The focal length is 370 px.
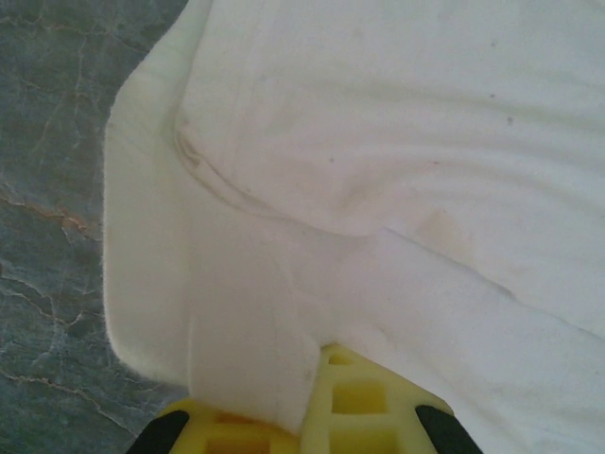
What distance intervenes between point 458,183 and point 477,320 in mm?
63

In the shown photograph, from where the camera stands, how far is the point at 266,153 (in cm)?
14.6

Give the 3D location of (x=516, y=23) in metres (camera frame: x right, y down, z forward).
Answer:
(0.089, -0.083, 0.150)

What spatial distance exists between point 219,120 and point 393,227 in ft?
0.274

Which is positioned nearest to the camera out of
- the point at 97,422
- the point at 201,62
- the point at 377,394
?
the point at 377,394

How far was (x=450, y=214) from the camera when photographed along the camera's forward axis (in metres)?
0.160

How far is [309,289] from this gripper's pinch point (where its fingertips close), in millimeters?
67

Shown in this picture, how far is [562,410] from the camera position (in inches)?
7.11

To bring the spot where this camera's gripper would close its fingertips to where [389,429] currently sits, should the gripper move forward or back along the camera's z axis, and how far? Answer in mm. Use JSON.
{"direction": "back", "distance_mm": 35}

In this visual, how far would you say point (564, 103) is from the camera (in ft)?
0.515

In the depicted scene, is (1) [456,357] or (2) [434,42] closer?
(2) [434,42]

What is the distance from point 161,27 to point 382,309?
145 millimetres

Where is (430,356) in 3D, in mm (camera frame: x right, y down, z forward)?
(61, 59, 170)

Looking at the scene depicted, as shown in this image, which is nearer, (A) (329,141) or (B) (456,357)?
(A) (329,141)

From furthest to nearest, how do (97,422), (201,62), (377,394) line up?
(97,422)
(201,62)
(377,394)

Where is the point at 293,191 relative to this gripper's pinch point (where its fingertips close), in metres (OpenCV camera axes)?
(-0.003, -0.049, 0.056)

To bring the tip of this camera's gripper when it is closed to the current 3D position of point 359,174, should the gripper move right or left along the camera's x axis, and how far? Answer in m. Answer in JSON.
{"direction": "right", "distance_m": 0.024}

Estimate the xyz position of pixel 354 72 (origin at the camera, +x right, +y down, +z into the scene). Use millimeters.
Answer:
(22, -62, 148)

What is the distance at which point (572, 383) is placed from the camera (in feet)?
0.586

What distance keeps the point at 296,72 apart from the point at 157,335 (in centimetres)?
12.2

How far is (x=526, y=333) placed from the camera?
172 mm

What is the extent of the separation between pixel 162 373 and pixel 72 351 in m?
0.039

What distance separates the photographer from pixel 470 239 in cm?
16.3

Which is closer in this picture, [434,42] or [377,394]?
[377,394]

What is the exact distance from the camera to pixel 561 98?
15.6 cm

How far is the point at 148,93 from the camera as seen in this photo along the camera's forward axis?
0.141 metres

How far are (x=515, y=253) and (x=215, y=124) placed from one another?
14.1cm
